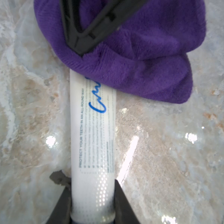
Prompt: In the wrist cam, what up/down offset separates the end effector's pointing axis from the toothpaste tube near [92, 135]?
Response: up 3.4 cm

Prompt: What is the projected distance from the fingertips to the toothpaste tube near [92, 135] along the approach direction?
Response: 1.0 cm

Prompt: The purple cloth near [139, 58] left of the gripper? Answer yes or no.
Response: no

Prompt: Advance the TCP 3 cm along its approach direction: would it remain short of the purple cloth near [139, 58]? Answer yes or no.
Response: yes

